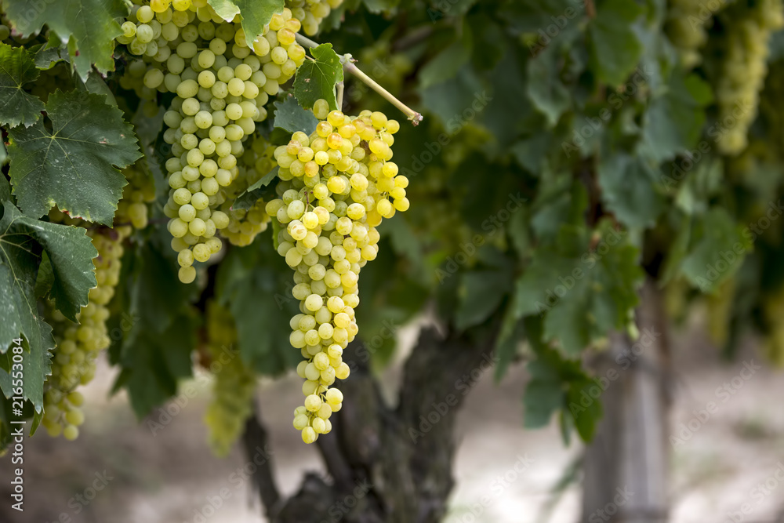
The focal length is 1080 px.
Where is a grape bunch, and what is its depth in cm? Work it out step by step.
Location: (332, 241)
Edge pixels: (309, 441), (346, 116)
Apparent size = √((346 - 309)² + (441 - 116)²) = 327 px
Real size ≈ 21.3 cm
Distance from the camera = focal length × real size / apparent size = 1080 × 21.3 / 327 = 70.3 cm
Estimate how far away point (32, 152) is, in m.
0.711
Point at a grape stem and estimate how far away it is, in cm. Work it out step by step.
Location: (367, 80)
Edge pixels: (298, 33), (420, 119)
Apparent size = √((420 - 298)² + (119 - 33)²) = 149 px
Real size ≈ 9.9 cm
Distance from the camera = focal length × real size / apparent size = 1080 × 9.9 / 149 = 71.8 cm
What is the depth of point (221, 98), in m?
0.719
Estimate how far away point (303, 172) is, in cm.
70.1
